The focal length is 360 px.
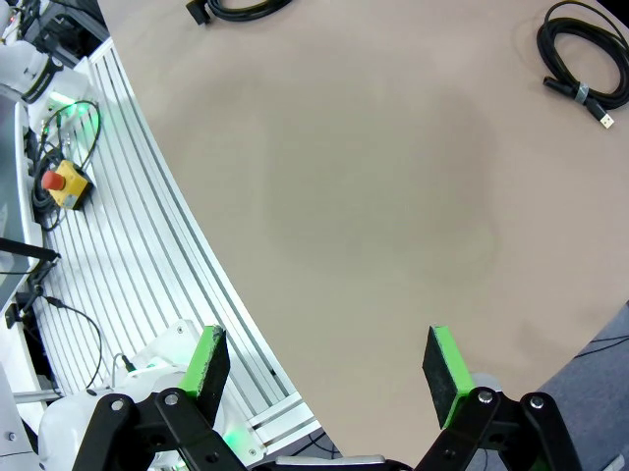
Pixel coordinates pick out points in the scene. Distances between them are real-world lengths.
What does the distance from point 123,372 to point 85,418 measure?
27.5 centimetres

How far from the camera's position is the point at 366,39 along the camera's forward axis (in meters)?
0.358

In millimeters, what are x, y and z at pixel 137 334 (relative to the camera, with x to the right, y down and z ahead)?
(-309, 157, 549)

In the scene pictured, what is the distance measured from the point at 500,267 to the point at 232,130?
0.315 meters

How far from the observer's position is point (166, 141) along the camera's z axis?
0.411 metres

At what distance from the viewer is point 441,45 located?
1.091ft

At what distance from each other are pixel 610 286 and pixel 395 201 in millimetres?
229

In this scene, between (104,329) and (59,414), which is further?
(104,329)

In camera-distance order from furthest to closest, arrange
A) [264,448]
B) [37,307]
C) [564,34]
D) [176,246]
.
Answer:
[37,307]
[176,246]
[264,448]
[564,34]

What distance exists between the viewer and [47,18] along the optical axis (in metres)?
1.187

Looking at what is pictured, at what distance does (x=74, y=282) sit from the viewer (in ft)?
2.038

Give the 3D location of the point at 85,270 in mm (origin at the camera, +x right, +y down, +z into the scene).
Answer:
(-468, 55, 614)

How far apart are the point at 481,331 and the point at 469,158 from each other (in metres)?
0.158

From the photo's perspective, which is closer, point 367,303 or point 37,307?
point 367,303

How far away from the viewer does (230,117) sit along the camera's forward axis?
38.8 centimetres

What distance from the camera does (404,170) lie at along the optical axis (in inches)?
12.69

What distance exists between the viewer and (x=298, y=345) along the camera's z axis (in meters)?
0.322

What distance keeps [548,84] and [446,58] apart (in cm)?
11.4

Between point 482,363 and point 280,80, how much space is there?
1.183 feet

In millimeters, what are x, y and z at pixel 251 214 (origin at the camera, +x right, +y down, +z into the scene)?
(-66, -30, 358)

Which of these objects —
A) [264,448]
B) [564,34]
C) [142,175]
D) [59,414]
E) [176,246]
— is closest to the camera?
[59,414]

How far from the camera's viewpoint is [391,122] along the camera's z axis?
334 mm

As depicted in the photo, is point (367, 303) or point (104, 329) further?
point (104, 329)
